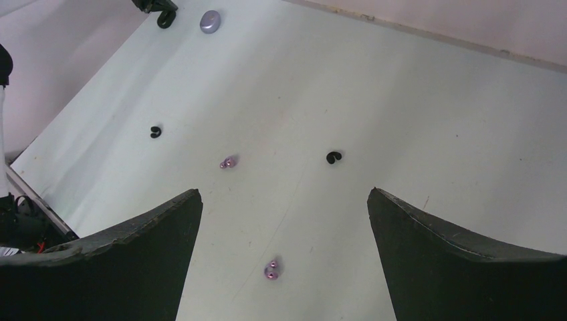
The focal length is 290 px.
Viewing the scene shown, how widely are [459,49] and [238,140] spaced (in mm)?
460

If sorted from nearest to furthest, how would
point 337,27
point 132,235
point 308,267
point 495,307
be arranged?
point 495,307
point 132,235
point 308,267
point 337,27

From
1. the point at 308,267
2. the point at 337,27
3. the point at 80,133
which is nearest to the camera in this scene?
the point at 308,267

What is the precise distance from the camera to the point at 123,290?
78 mm

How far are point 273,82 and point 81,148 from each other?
0.476 m

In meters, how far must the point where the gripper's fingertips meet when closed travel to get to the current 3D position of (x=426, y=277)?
0.077

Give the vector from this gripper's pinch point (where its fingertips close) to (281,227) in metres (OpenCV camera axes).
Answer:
(-0.006, 0.094, 0.336)

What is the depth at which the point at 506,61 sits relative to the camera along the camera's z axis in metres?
0.513

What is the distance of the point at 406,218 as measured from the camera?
10.4cm

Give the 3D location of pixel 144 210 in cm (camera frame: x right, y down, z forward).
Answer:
(-27.8, 9.5, 56.1)

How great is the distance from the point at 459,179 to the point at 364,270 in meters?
0.207

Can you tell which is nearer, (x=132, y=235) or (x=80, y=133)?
(x=132, y=235)

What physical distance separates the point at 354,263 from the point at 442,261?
384mm

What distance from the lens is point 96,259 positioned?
0.067m

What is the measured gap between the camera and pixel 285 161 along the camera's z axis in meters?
0.533

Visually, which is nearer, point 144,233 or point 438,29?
point 144,233

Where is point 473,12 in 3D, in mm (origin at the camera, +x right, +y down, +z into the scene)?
(331, -264, 504)

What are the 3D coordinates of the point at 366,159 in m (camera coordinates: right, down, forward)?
(0.140, -0.004, 0.499)

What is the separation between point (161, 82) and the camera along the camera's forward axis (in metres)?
0.695

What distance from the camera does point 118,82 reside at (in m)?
0.732

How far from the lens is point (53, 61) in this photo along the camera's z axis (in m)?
0.742

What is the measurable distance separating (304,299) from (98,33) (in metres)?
0.874

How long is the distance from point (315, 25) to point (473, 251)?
67.2 cm

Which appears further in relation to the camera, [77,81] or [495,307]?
[77,81]

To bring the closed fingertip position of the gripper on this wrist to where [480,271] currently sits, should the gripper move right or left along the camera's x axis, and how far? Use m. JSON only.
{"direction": "right", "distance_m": 0.045}

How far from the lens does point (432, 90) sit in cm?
52.3

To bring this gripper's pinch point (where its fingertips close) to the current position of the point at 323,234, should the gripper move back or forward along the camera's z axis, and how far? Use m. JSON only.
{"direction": "forward", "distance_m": 0.316}
